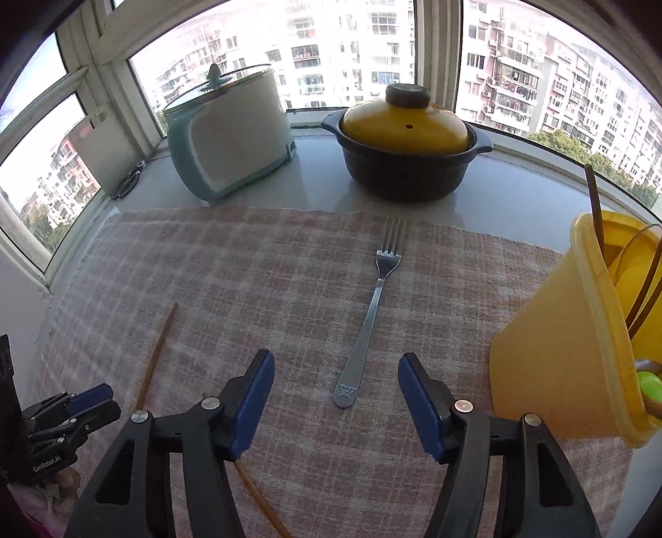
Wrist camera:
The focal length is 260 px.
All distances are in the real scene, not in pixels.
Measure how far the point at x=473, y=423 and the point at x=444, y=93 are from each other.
424 mm
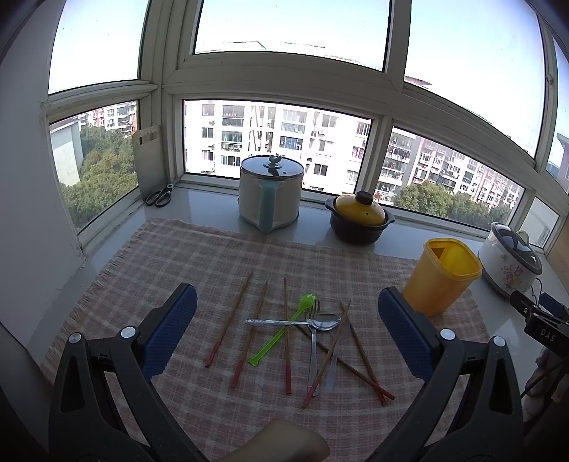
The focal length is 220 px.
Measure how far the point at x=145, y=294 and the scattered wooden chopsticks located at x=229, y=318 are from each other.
179 mm
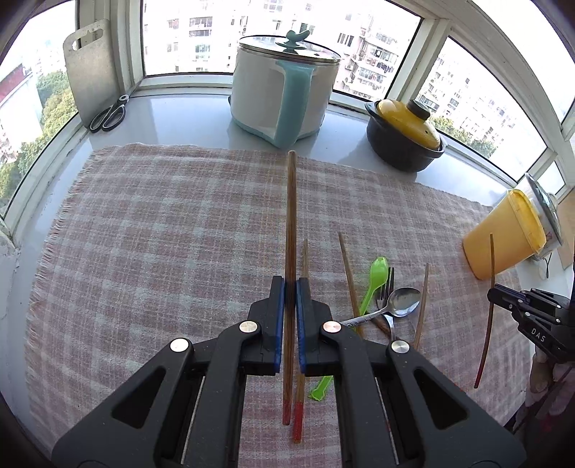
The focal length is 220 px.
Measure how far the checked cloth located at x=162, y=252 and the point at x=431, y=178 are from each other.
505 mm
